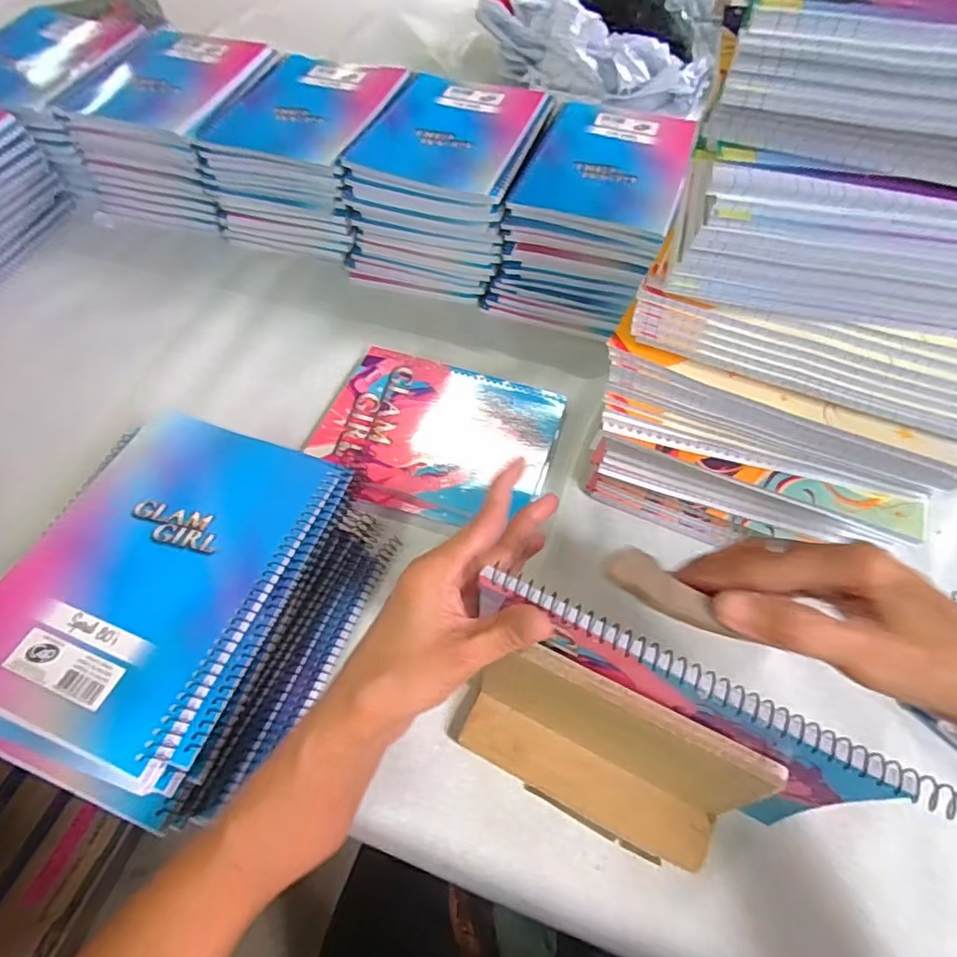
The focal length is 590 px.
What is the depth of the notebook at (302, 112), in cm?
61.5
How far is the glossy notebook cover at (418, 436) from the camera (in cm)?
52.0
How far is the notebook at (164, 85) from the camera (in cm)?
64.6
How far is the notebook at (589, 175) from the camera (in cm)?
56.7
